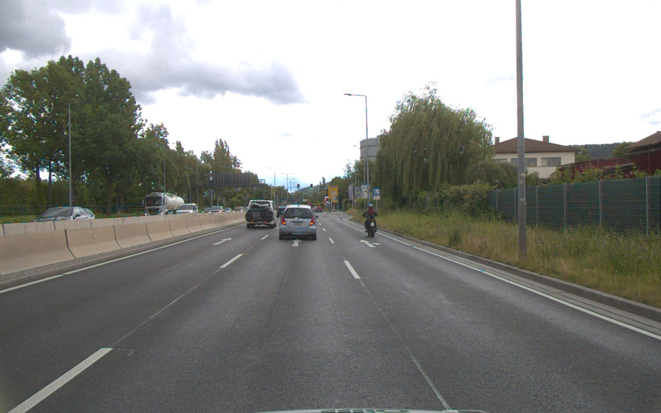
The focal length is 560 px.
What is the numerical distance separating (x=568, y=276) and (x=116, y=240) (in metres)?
13.4

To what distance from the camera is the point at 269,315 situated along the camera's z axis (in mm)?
7946

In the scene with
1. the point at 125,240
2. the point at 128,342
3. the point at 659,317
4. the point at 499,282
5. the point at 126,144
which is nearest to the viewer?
the point at 128,342

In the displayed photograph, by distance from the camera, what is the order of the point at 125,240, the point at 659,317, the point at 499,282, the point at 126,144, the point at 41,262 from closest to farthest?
the point at 659,317 → the point at 499,282 → the point at 41,262 → the point at 125,240 → the point at 126,144

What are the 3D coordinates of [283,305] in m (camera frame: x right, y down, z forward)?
(-0.81, 1.52, 8.65)

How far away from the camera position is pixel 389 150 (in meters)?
56.5

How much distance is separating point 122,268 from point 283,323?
25.5 ft

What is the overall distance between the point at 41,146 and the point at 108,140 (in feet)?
24.3

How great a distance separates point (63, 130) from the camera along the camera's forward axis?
63.7m

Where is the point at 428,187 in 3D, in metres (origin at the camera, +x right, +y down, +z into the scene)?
(8.71, -1.43, 52.22)

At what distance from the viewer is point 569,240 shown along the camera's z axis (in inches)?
554

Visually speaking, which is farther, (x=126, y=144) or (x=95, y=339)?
(x=126, y=144)

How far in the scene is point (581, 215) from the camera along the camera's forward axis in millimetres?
19037

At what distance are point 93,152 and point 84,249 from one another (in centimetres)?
4840

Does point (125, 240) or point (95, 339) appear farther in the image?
point (125, 240)

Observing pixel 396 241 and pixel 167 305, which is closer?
pixel 167 305

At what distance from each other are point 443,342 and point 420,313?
177cm

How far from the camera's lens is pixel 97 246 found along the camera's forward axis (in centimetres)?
1614

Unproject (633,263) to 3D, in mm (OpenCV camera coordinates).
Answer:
(5753, 1114, 10737)

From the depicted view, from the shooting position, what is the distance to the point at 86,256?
49.2ft

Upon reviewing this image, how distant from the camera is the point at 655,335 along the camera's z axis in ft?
22.2

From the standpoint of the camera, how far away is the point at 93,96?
71412 mm

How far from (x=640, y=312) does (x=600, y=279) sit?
210cm
